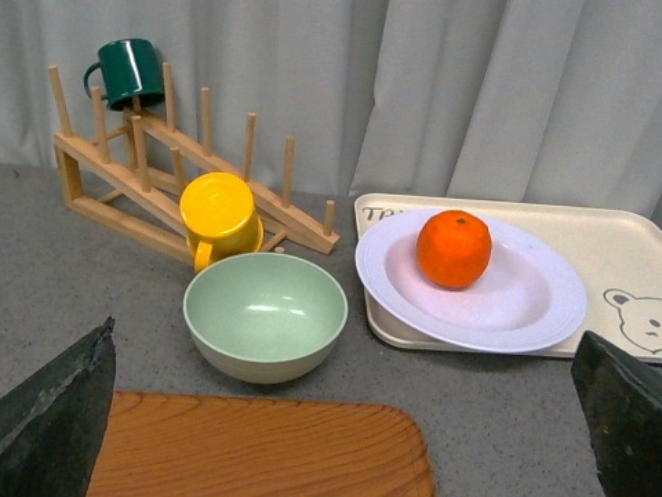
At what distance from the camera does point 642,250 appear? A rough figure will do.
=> Around 28 in.
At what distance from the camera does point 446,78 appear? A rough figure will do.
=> Around 26 in.
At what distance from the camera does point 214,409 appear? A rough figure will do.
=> Around 16 in.
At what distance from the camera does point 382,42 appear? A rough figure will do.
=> Around 25 in.
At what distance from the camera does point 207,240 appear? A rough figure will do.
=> Around 19 in.
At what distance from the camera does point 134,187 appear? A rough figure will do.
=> Around 23 in.
